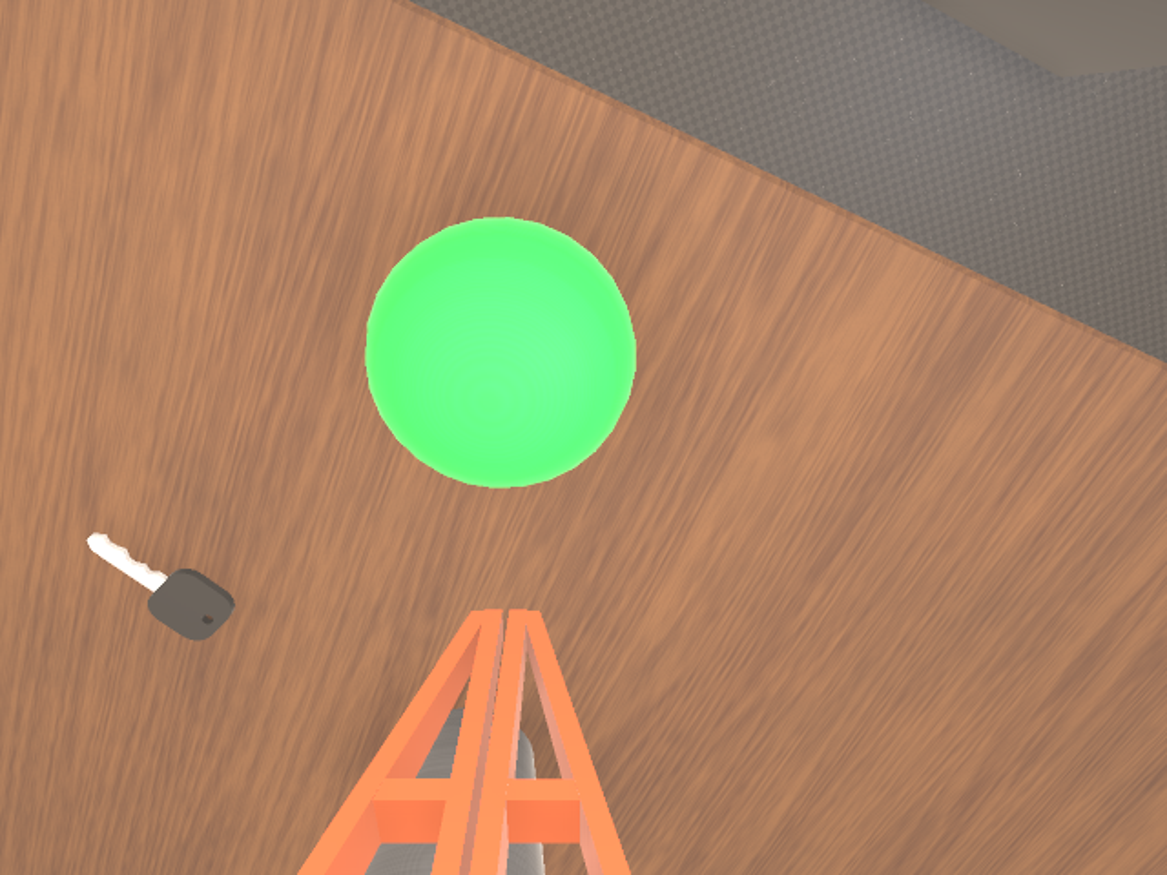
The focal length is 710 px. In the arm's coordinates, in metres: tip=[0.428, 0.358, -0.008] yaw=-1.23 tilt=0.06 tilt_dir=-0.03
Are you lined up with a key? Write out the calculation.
Key: pixel (174, 593)
Going straight down, the gripper lands at: (528, 440)
Error right in the picture: about -0.126 m
Error up in the picture: about -0.083 m
Picture right, in the arm's axes = (cos(yaw), sin(yaw)) = (cos(-1.23), sin(-1.23)) = (0.334, -0.942)
Picture up, in the arm's axes = (-sin(yaw), cos(yaw)) = (0.942, 0.334)
Move = error right * picture right + error up * picture up = -0.126 * (0.334, -0.942) + (-0.083) * (0.942, 0.334) = (-0.120, 0.091) m
New position = tip + move = (0.428, 0.358) + (-0.120, 0.091) = (0.308, 0.449) m
Distance to move = sqrt((-0.120)^2 + 0.091^2) = 0.151 m
Lined up (within 0.02 m)? 0.151 >= 0.02, so no
